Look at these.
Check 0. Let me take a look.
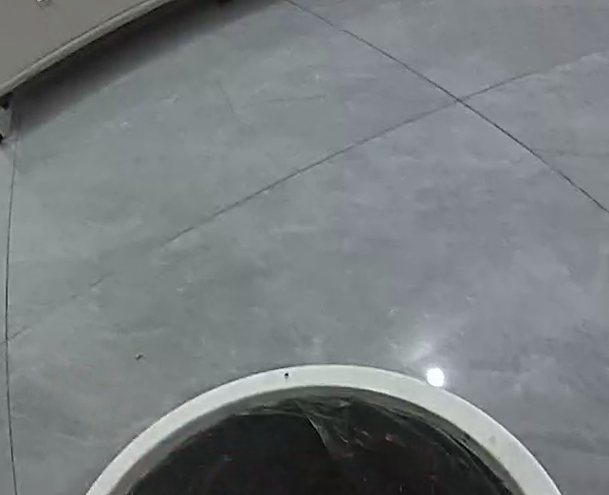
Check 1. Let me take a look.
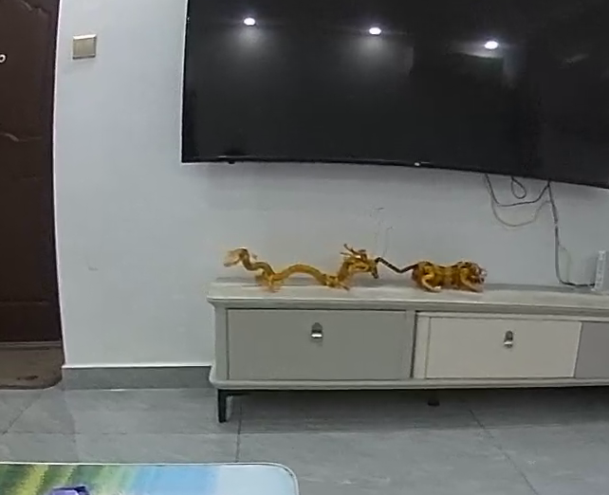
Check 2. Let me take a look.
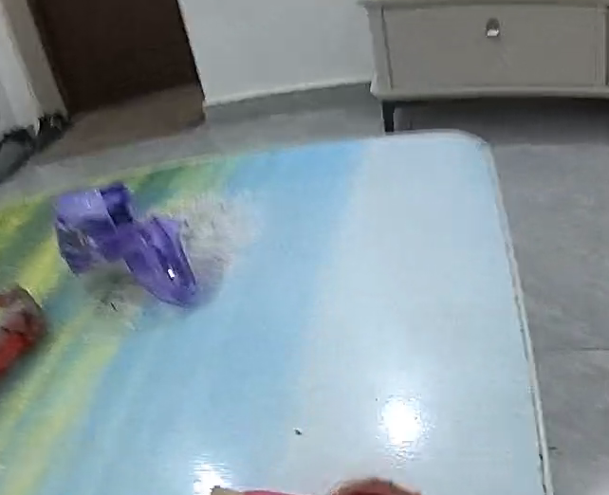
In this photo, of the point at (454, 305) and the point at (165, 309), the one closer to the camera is the point at (454, 305).
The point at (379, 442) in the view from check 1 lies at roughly 65.6 inches from the camera.
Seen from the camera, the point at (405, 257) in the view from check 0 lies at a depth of 26.5 inches.
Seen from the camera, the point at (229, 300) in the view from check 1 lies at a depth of 68.6 inches.
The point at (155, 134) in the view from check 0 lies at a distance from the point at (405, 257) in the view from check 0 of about 25.4 inches.
